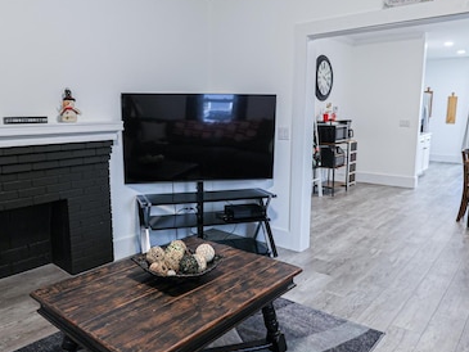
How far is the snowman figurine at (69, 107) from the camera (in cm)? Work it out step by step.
Edges: (69, 88), (65, 122)
Actual size ~ 27.1 cm
Size in the image = sqrt((69 - 65)**2 + (122 - 88)**2) = 34 px
Focal length ~ 380 px
Depth = focal length * actual size / size in the image = 380 * 27.1 / 34 = 302.9 cm
